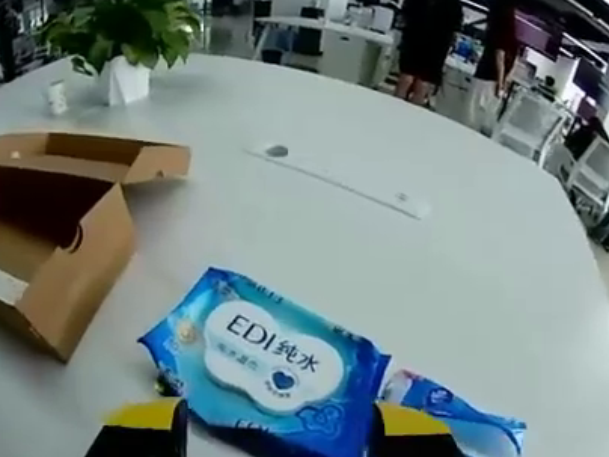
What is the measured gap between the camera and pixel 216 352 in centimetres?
21.1

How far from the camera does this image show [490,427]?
17.0 centimetres

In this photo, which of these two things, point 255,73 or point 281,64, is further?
point 281,64

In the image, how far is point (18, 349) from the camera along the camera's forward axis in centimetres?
19.7

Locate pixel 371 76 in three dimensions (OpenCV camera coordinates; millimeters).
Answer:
(732, -1622, 3077)

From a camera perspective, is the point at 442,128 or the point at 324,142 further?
the point at 442,128

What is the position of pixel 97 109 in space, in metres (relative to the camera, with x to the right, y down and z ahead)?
(-0.488, -0.301, 0.613)

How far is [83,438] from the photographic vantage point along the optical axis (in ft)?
0.534

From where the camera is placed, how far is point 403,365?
10.47 inches

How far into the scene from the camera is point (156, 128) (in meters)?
0.543

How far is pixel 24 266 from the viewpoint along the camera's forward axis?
26.5 cm

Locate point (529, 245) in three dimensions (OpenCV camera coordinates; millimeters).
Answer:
(395, 20, 457)

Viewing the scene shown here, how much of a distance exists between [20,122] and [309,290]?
34.12 inches

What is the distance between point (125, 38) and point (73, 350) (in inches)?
24.07

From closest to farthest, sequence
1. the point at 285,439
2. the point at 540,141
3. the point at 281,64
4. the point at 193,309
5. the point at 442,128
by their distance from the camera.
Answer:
1. the point at 285,439
2. the point at 193,309
3. the point at 442,128
4. the point at 540,141
5. the point at 281,64

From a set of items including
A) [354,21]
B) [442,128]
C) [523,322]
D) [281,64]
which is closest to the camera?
[523,322]

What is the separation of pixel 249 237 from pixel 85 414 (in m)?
0.253

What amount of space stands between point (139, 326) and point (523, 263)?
1.721 feet

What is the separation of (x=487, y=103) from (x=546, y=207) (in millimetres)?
2268

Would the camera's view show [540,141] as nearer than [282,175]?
No

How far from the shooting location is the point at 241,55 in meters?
3.902

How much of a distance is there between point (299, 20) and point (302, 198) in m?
3.726

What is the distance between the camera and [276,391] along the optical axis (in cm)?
19.7
